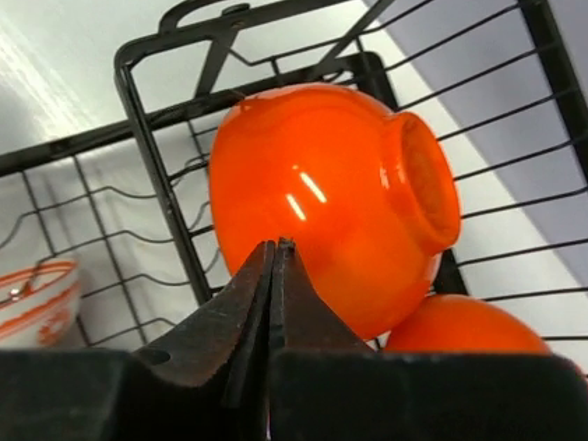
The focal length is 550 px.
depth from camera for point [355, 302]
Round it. 0.18 metres
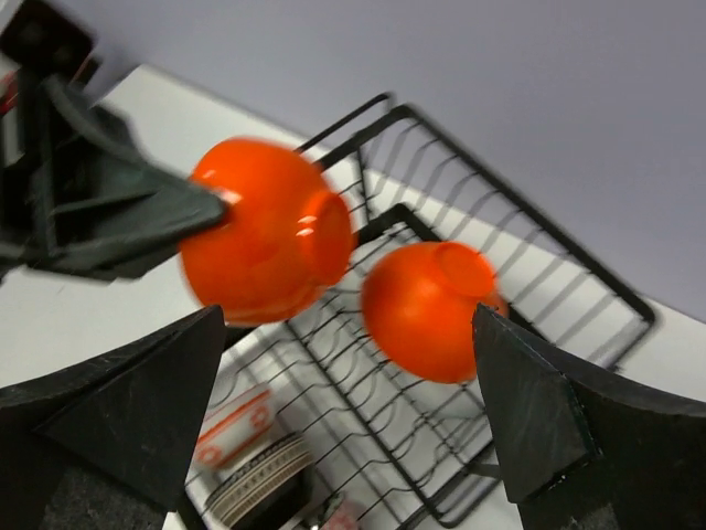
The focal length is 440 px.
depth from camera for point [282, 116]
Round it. 0.68 metres
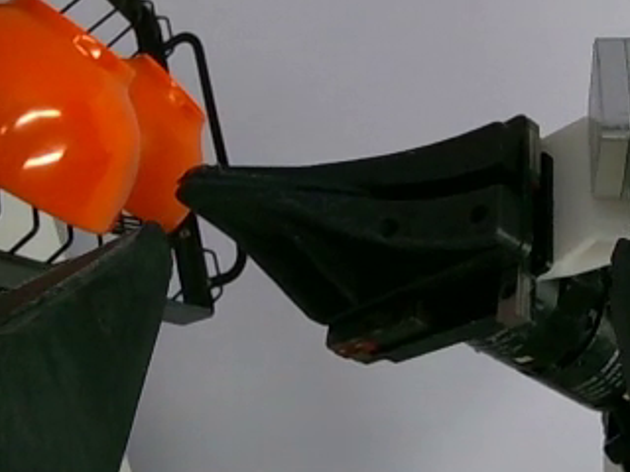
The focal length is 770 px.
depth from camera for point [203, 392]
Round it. 0.86 metres
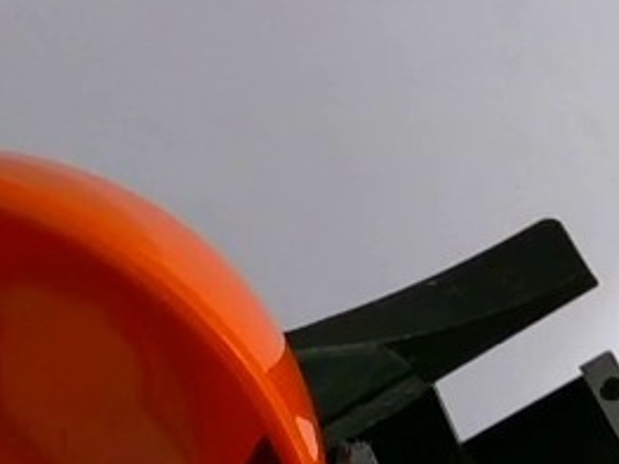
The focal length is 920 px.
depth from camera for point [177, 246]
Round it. 0.12 metres
